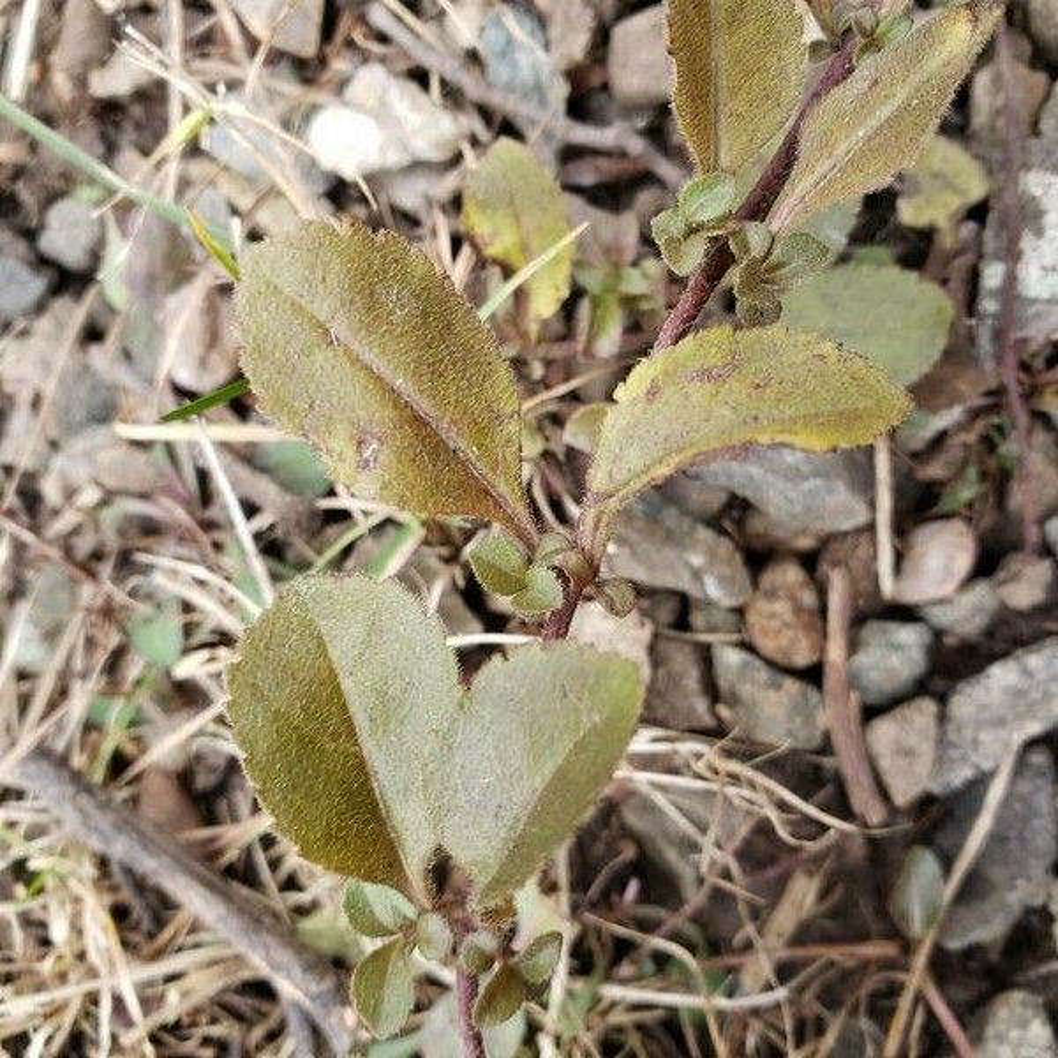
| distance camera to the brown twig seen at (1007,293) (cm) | 18.2 |
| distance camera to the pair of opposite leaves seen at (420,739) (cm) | 14.0 |
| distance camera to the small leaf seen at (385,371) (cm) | 14.5 |
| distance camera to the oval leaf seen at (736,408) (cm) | 13.4 |
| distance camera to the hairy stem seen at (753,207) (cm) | 14.8 |
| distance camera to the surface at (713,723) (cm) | 18.3 |
